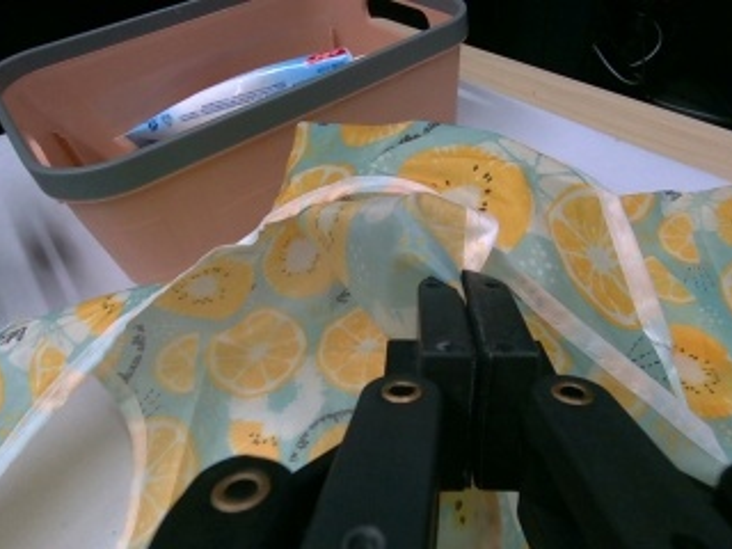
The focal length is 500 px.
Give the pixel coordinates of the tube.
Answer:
(243, 92)

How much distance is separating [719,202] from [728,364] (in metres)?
0.106

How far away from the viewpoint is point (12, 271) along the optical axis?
0.331 meters

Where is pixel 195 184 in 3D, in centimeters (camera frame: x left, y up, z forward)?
(8.6, 4.6, 26.1)

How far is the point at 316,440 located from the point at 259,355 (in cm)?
4.5

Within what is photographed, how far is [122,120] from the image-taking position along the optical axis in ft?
1.241

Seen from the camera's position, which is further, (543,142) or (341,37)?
(341,37)

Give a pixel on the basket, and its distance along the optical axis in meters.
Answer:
[266, 138], 0.269 meters

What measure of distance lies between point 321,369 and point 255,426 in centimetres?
3.7

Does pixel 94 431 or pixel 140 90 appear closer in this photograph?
pixel 94 431

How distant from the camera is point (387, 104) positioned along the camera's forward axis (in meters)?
0.309

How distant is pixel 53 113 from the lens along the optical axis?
348mm

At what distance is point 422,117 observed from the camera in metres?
0.335

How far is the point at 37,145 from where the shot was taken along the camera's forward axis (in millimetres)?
287

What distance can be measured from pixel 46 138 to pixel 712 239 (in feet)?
1.317

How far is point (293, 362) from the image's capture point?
0.229 m

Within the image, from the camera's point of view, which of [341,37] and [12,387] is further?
[341,37]

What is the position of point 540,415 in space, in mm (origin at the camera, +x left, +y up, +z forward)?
(-23, -19, 64)

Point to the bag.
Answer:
(403, 229)

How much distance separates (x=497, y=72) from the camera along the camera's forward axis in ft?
1.540
